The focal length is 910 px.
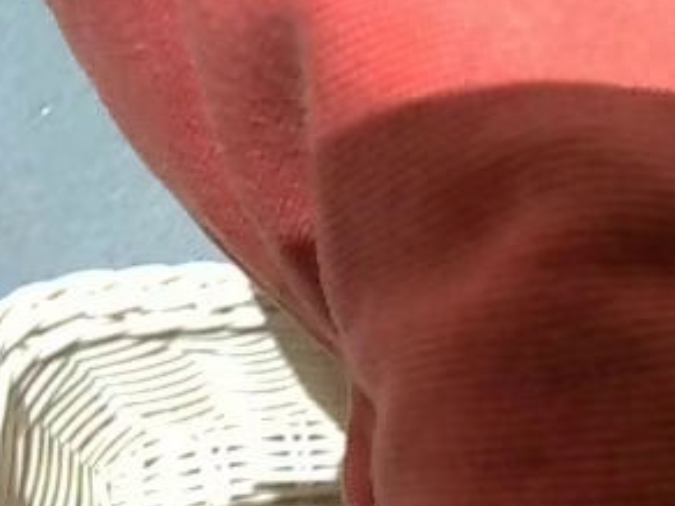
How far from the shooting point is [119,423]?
25.1 centimetres

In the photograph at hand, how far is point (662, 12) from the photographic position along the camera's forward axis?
0.066 meters

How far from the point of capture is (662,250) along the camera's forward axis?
0.193ft

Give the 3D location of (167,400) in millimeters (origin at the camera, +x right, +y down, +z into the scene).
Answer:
(-46, 41, 252)

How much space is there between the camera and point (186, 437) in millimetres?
262

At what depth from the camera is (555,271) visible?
0.060 m

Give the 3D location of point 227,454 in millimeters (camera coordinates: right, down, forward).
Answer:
(-32, 60, 269)

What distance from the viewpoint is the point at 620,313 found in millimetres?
58

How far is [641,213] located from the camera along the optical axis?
60mm

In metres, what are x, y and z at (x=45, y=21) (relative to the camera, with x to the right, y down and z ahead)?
(-0.232, -0.184, 0.792)

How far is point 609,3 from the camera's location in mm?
67

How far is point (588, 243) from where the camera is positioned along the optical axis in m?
0.060

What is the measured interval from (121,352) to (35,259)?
495 mm
